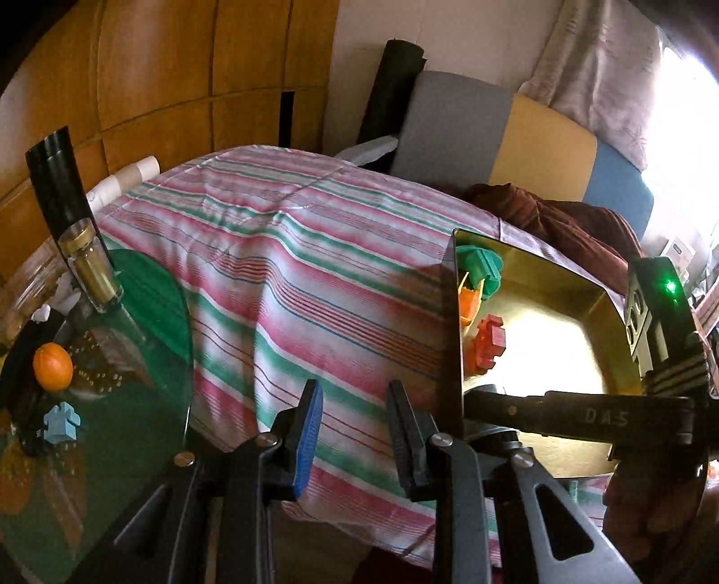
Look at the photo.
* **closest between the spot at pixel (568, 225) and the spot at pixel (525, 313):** spot at pixel (525, 313)
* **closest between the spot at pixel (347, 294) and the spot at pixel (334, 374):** spot at pixel (334, 374)
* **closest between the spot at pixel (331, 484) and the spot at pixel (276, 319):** spot at pixel (331, 484)
